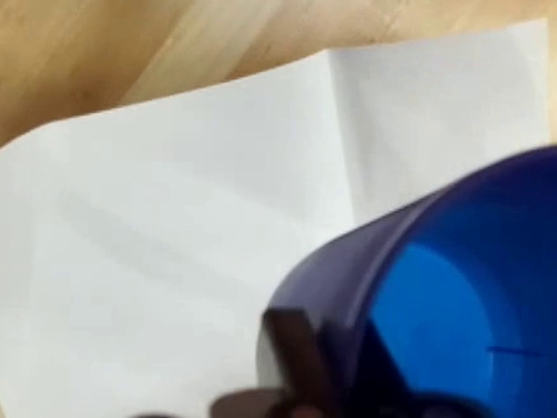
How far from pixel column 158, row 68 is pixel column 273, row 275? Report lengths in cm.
Around 8.7 centimetres, point to point.
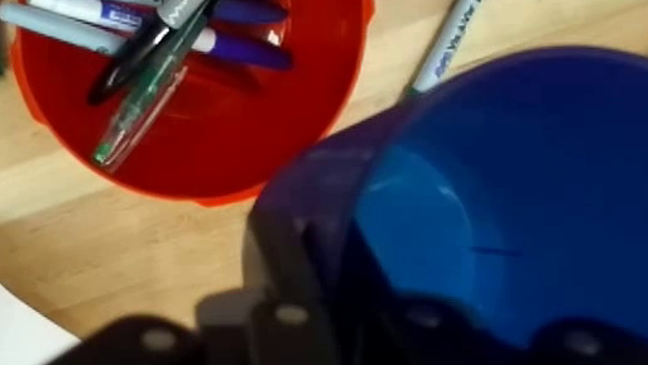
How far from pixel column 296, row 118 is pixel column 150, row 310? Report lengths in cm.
Around 13.2 centimetres, point to point.
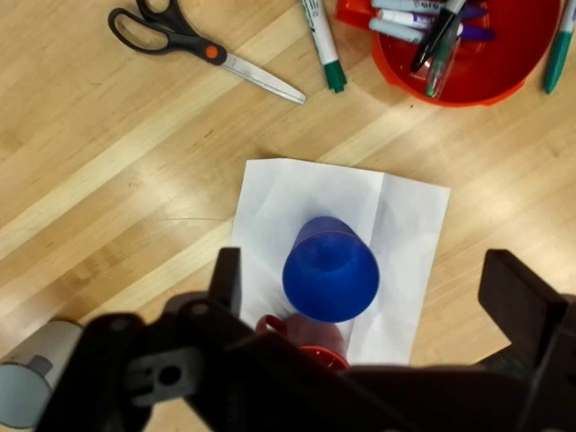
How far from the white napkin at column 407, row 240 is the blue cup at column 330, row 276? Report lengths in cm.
Around 12.8 centimetres, point to point.
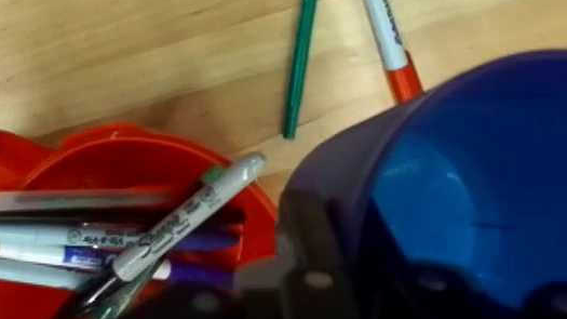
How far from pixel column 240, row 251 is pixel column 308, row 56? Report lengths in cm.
Around 10.7 centimetres, point to point.
